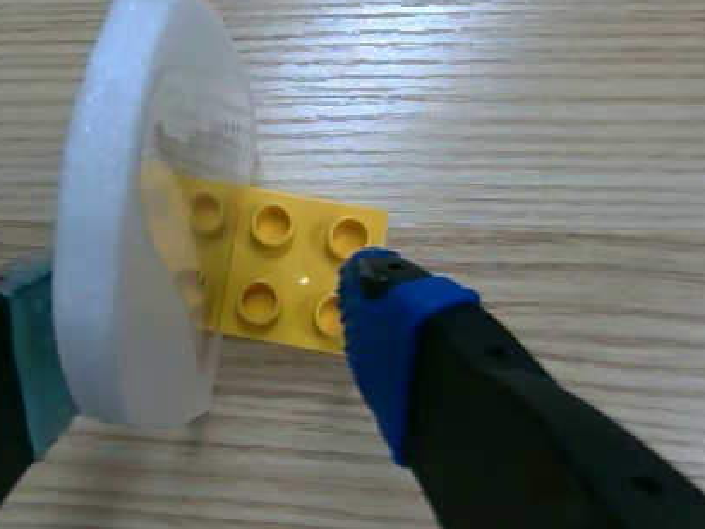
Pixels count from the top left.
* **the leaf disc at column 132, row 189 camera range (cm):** 8.9
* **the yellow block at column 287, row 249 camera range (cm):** 15.2
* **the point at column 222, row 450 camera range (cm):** 15.8
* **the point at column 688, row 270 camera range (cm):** 16.9
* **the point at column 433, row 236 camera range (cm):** 16.7
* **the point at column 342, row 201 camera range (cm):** 16.7
